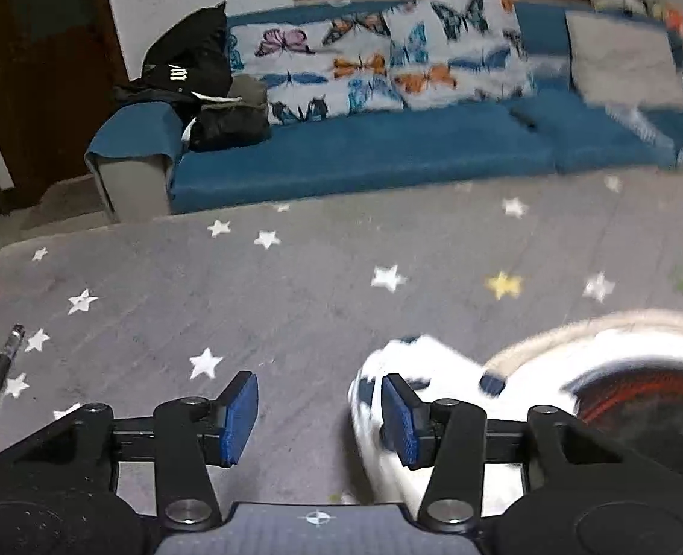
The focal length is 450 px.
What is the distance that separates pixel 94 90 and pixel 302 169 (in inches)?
54.14

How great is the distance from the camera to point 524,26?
1527mm

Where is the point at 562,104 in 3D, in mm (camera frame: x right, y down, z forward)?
(851, -652, 1473)

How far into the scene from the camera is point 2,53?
1.54 meters

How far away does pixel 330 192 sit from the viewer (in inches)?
45.13

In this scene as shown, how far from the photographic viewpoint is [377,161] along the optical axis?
117.0 centimetres

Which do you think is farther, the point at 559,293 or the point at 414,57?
the point at 414,57

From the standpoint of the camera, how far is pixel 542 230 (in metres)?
0.35

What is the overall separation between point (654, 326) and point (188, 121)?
1.31m

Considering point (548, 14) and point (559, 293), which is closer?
point (559, 293)

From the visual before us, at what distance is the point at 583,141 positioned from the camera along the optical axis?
4.012ft

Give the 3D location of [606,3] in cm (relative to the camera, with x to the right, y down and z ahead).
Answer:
(125.3, -126.0, 152.8)

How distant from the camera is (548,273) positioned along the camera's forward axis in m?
0.31

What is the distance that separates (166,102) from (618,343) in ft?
4.26

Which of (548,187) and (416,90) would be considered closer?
(548,187)

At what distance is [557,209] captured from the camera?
14.57 inches

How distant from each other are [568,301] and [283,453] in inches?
8.35

